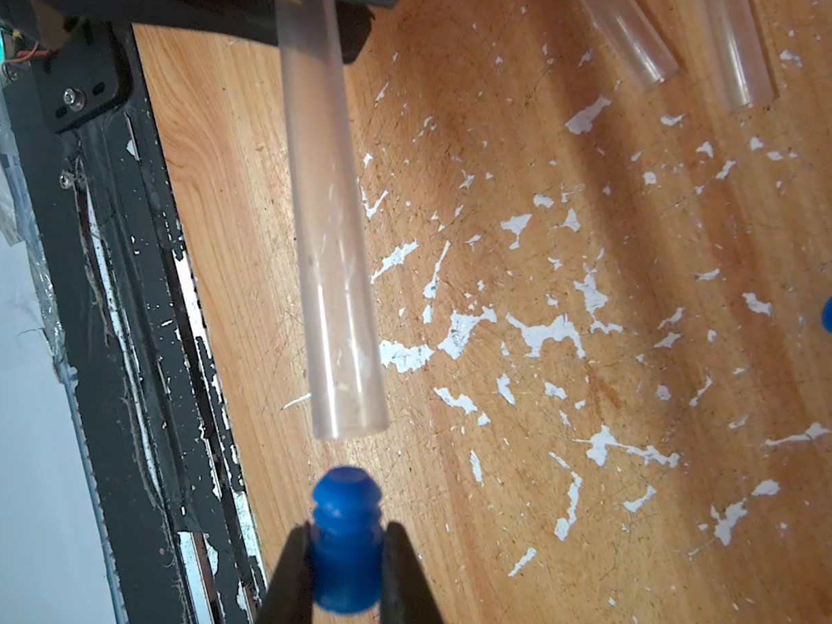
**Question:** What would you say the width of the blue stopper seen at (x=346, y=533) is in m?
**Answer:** 0.013

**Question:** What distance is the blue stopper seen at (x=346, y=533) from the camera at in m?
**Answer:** 0.085

